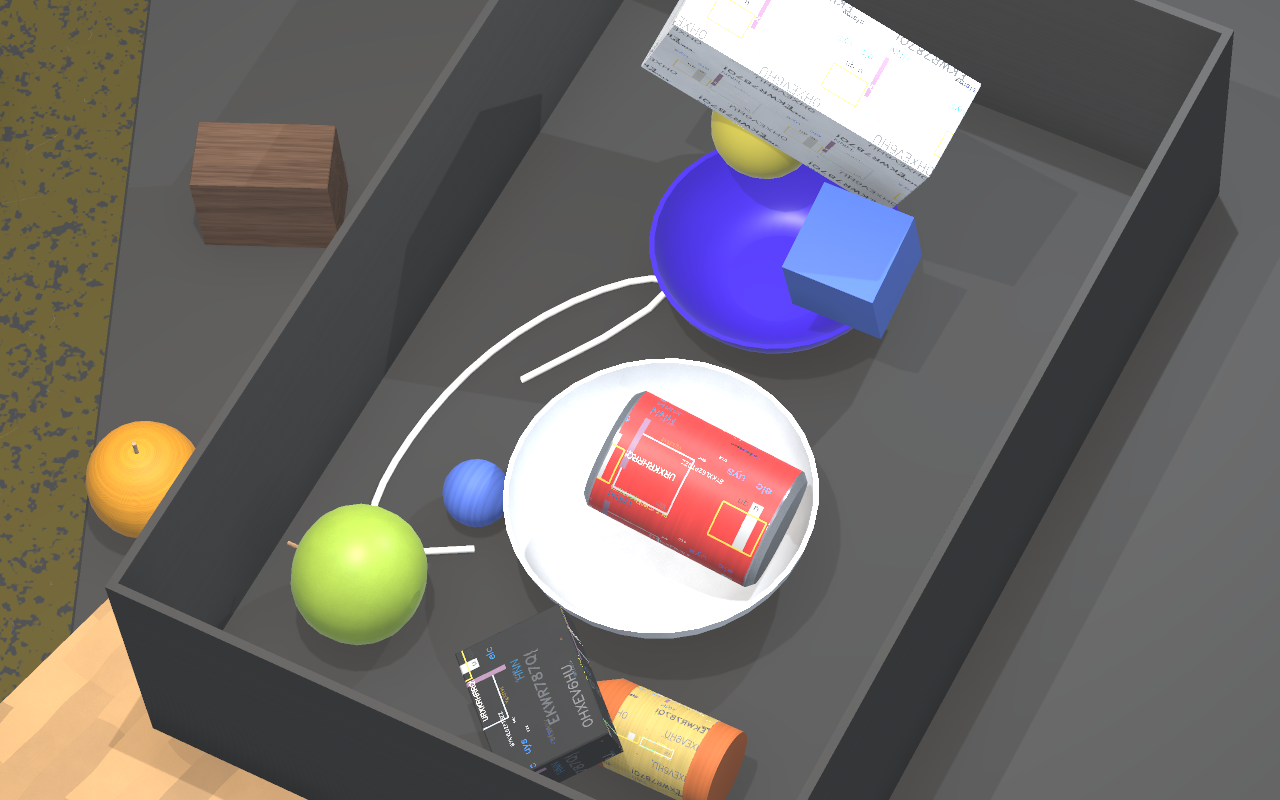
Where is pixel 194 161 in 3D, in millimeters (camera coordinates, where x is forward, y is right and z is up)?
(2695, -269, 144)

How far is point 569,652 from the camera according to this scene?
2.49m

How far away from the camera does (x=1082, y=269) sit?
269.1cm

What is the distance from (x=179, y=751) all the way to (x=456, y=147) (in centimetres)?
39.2

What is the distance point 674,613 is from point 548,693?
12.3cm

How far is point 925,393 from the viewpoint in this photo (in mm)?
2653

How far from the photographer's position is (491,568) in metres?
2.61

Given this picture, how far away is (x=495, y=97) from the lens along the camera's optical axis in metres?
2.67

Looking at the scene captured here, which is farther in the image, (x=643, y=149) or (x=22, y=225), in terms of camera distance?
(x=22, y=225)

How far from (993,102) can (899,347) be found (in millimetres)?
181

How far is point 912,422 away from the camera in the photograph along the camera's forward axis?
2.64m

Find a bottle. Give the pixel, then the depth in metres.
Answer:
[671, 744], 2.489 metres

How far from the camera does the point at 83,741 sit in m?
2.57

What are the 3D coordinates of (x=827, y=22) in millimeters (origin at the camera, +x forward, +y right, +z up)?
(2534, 106, 214)

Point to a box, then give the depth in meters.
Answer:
(540, 697), 2.485 meters

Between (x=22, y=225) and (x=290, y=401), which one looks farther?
(x=22, y=225)

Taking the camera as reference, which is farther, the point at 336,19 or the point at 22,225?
the point at 22,225

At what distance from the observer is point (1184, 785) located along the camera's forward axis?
2.52 metres

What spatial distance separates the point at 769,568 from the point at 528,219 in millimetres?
297
